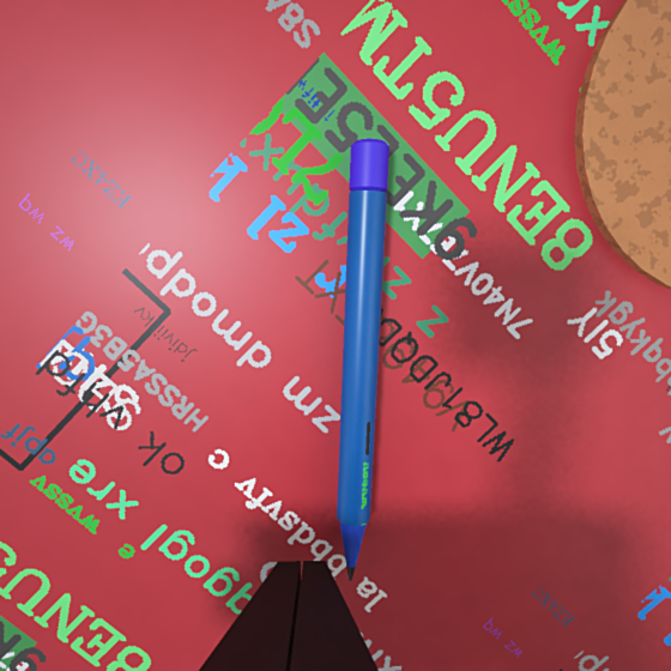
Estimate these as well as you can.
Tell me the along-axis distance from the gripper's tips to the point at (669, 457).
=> Still 0.008 m.
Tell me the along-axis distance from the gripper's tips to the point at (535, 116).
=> Still 0.006 m.
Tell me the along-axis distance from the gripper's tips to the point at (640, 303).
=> Still 0.007 m.
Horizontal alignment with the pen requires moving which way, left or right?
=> Right, no doubt.
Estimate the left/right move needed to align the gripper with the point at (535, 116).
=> Roughly 0.065 m to the right for the point at (535, 116).
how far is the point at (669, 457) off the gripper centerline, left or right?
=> 0.116 m to the right, approximately.
